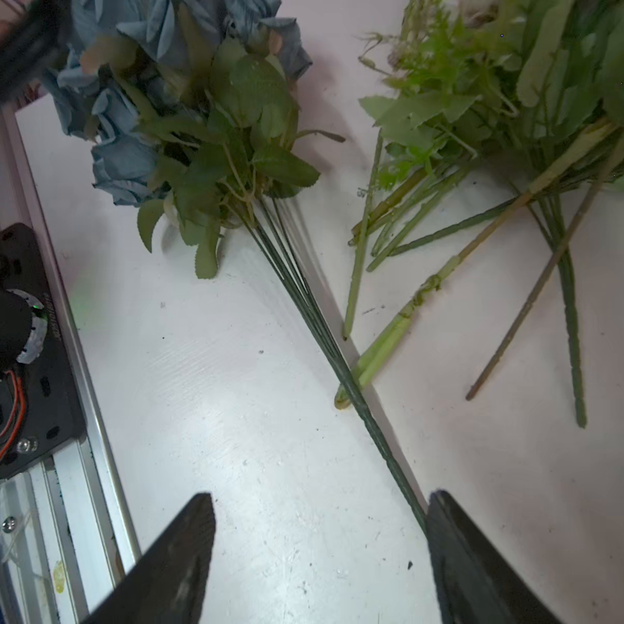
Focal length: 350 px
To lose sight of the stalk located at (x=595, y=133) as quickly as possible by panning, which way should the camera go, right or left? Left
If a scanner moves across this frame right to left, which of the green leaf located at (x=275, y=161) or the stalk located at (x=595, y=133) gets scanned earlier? The stalk
